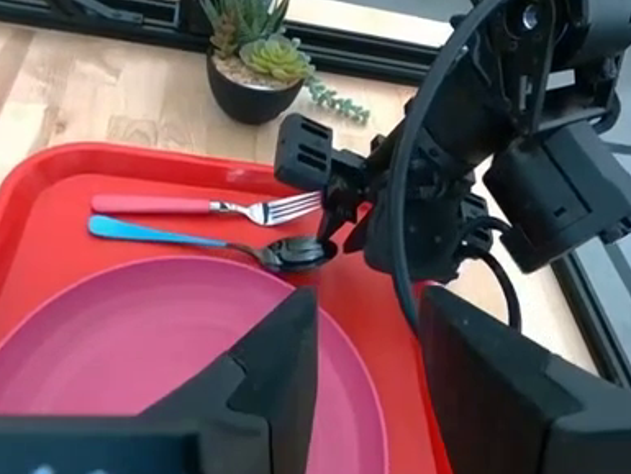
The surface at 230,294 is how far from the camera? 39.3 centimetres
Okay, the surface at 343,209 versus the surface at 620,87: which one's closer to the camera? the surface at 343,209
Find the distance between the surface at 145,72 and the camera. 55.6 centimetres
